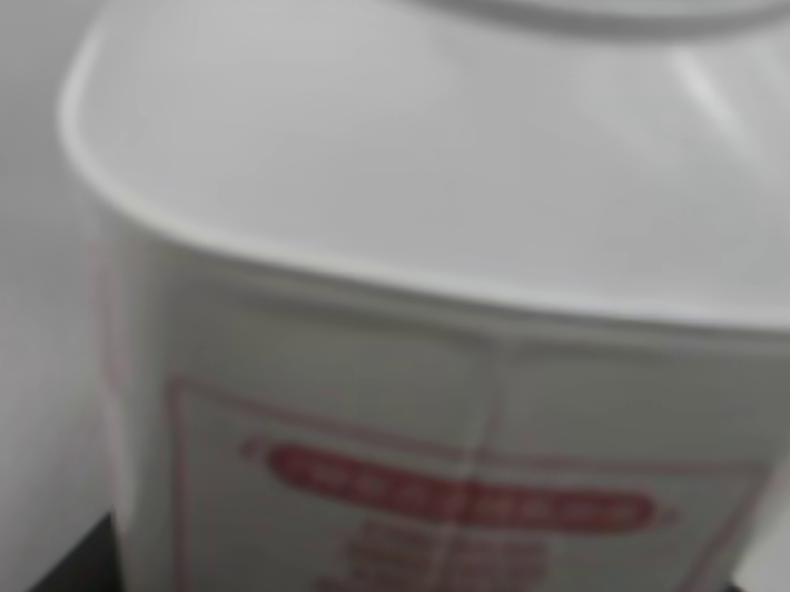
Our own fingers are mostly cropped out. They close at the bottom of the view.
the bottle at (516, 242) side-to-side offset from the jaws (cm; positive means right) ... 2.7
the bottle ahead of fingertips along the gripper's pointing direction (cm) ... 6.7
